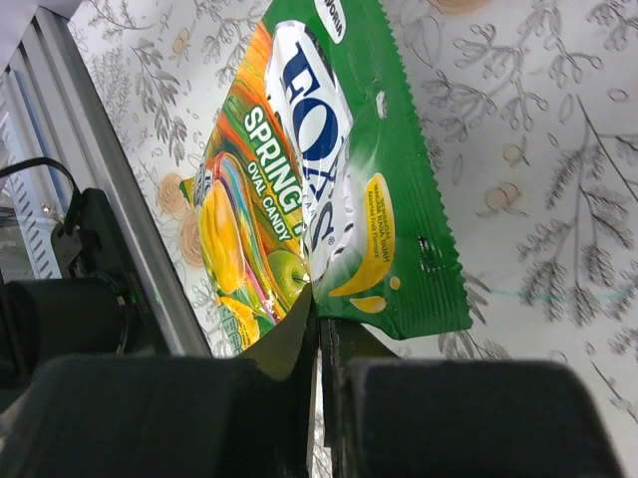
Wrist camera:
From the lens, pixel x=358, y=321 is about 10.4cm away.
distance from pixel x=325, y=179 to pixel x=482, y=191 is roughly 8.4cm
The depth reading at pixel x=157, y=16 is 28.2cm.
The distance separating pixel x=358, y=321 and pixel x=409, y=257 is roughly 2.1cm.
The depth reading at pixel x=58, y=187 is 32.9cm.
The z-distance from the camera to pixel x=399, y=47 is 19.1cm.
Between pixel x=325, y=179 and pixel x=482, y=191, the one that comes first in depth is pixel x=325, y=179.
